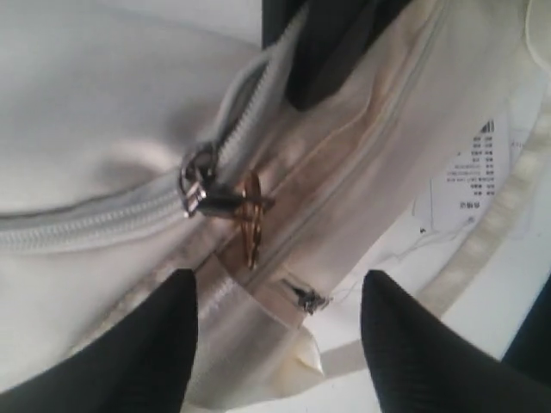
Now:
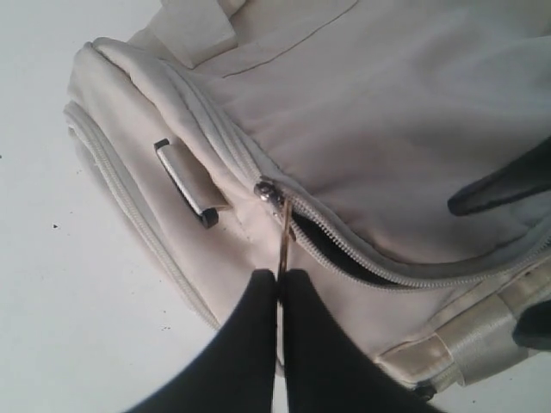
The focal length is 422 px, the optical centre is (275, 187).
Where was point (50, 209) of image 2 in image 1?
out of view
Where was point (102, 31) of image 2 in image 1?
out of view
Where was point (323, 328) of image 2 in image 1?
on the gripper
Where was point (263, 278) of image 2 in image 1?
on the gripper
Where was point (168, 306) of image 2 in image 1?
out of view
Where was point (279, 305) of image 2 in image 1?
on the gripper
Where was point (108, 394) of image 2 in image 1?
out of view
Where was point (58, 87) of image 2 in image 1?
out of view
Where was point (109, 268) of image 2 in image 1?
out of view
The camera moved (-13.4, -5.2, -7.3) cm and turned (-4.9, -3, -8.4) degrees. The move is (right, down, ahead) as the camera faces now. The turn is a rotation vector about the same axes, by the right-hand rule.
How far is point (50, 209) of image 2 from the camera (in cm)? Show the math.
Match in image 1: out of view, so can't triangulate
Estimated depth ~ 46.4 cm
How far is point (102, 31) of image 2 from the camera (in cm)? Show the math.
Match in image 1: out of view, so can't triangulate
Estimated depth ~ 46.6 cm
